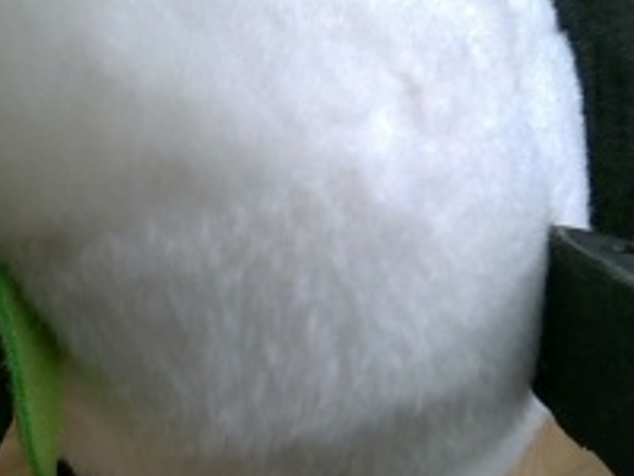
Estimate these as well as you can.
<question>In this picture, how far from the camera is the spot at pixel (416,20), in m?</question>
<answer>About 0.084m.</answer>
<question>From where the camera stands, is the spot at pixel (302,141) or the spot at pixel (521,179) closer?</question>
<answer>The spot at pixel (302,141).</answer>
<question>Straight-line distance, the spot at pixel (223,68) to the spot at pixel (42,134), in m?</question>
<answer>About 0.026m.</answer>
<question>How far away from the viewer does the spot at pixel (223,68) sit, in m?</question>
<answer>About 0.072m.</answer>
<question>Need depth of the spot at pixel (207,198) from the camera. I need it in m.</question>
<answer>About 0.072m.</answer>
